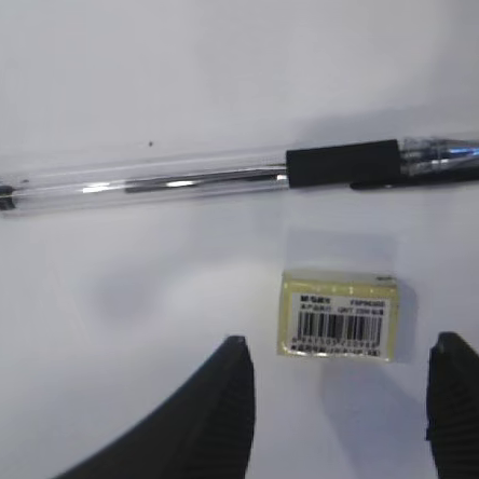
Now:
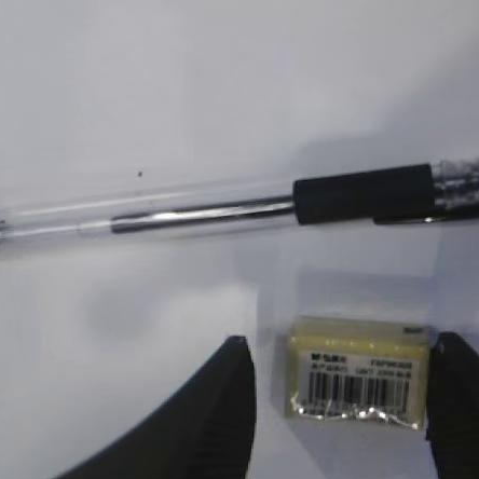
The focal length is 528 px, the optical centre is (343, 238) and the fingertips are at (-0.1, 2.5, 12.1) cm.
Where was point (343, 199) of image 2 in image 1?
[329, 164]
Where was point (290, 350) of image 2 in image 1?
[282, 293]
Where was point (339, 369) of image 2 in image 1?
[324, 309]
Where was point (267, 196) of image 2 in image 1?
[263, 164]
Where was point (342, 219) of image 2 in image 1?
[325, 184]
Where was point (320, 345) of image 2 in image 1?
[308, 289]
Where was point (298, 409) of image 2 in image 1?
[288, 349]
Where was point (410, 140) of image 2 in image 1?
[380, 121]
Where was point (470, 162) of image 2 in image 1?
[428, 139]
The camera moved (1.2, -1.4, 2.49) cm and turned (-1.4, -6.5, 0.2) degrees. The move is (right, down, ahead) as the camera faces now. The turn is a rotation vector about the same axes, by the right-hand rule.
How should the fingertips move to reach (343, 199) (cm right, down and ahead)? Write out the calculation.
Same point in image 1: (329, 164)
Lens distortion: small
Without the rotation = (329, 164) rotated by (1.4, 6.5, -0.2) degrees = (389, 150)
Shift in y = 150 - 199 = -49 px
Pixels from centre = 150 - 238 = -88 px
Depth = (focal length * move down - pixels from centre * move ahead) / shift = (528 * (-1.4) - (-88) * 2.49) / (-49) = (-739.2 - (-219.12)) / (-49) = -520.08 / (-49) = 10.6 cm
Right of the camera = (x - centre x) * depth / focal length = (343 - 343) * 10.6 / 528 = 0.0 cm
Down from the camera = (y - centre y) * depth / focal length = (199 - 238) * 10.6 / 528 = -0.8 cm
Offset = (right, down, depth) - fingertips = (0.0, -0.8, 10.6) - (-0.1, 2.5, 12.1) = (0.1, -3.3, -1.5) cm
Between the fingers? no
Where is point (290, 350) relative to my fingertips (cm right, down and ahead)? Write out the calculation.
Same point in image 1: (282, 293)
Lens distortion: small
Without the rotation = (282, 293) rotated by (1.4, 6.5, -0.2) degrees = (342, 280)
Shift in y = 280 - 350 = -70 px
Pixels from centre = 280 - 238 = 42 px
Depth = (focal length * move down - pixels from centre * move ahead) / shift = (528 * (-1.4) - 42 * 2.49) / (-70) = (-739.2 - 104.58) / (-70) = -843.78 / (-70) = 12.1 cm
Right of the camera = (x - centre x) * depth / focal length = (290 - 343) * 12.1 / 528 = -1.2 cm
Down from the camera = (y - centre y) * depth / focal length = (350 - 238) * 12.1 / 528 = 2.6 cm
Offset = (right, down, depth) - fingertips = (-1.2, 2.6, 12.1) - (-0.1, 2.5, 12.1) = (-1.1, 0.1, 0.0) cm
Between the fingers? yes
